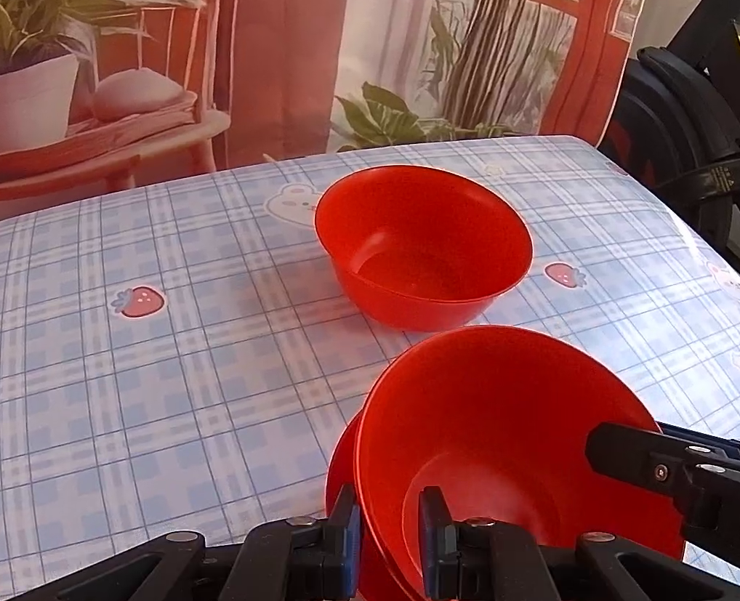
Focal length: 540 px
**Question:** is the red bowl at pixel (x=507, y=450) closer than 10 cm to the camera
Return JSON.
**Answer:** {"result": false}

**Question:** is the table at pixel (x=35, y=386) closer than 40 cm to the camera
Return JSON.
**Answer:** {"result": true}

**Question:** is the black exercise bike at pixel (x=725, y=130) closer than 100 cm to the camera
Return JSON.
**Answer:** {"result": true}

**Question:** is the spot at pixel (x=83, y=535) closer than 30 cm to the camera
Return JSON.
**Answer:** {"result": true}

**Question:** is the spot at pixel (x=0, y=280) closer than 10 cm to the camera
Return JSON.
**Answer:** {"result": false}

